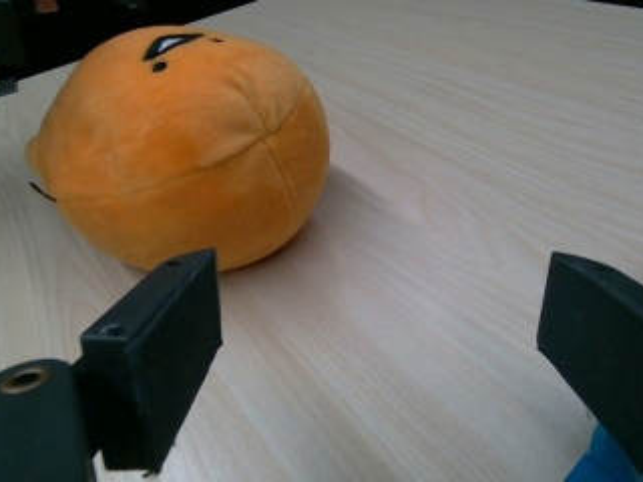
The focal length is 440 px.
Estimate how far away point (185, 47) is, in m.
0.166
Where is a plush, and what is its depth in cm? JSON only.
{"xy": [181, 145], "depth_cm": 15.9}
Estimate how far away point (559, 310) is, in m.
0.092
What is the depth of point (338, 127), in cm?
31.9
